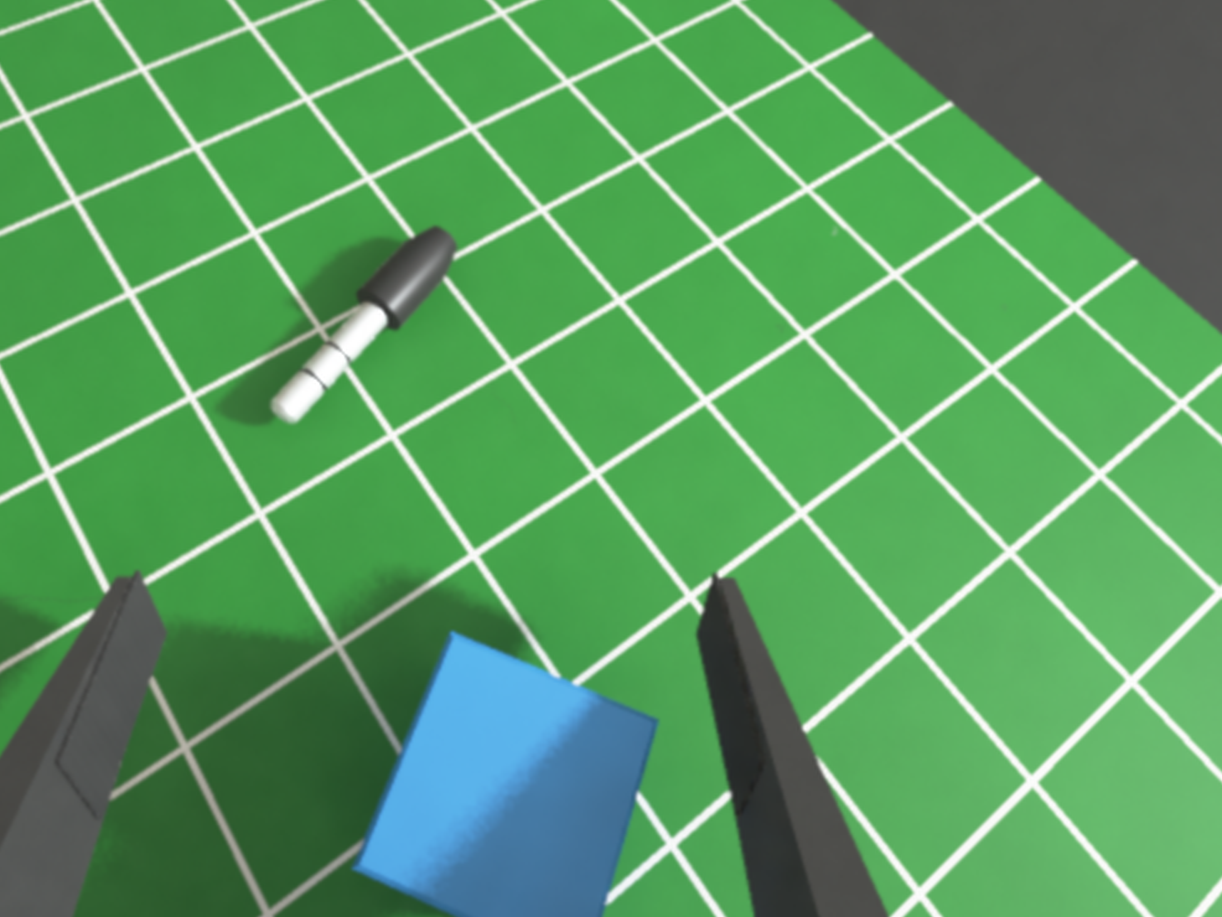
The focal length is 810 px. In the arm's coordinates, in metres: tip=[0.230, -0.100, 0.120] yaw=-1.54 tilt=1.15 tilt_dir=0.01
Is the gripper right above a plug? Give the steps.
Plug: pixel (380, 311)
Spot straight below the gripper: (432, 627)
Offset right in the picture ~ -0.013 m
Offset up in the picture ~ 0.062 m
Picture right, in the arm's axes = (cos(yaw), sin(yaw)) = (cos(-1.54), sin(-1.54)) = (0.031, -1.000)
Picture up, in the arm's axes = (-sin(yaw), cos(yaw)) = (1.000, 0.031)
Move = offset right * picture right + offset up * picture up = -0.013 * (0.031, -1.000) + 0.062 * (1.000, 0.031) = (0.062, 0.015) m
Goal = tip + move = (0.230, -0.100) + (0.062, 0.015) = (0.292, -0.085) m
Length of the move = sqrt(0.062**2 + 0.015**2) = 0.064 m
Lined up (within 0.02 m)? 0.064 >= 0.02, so no
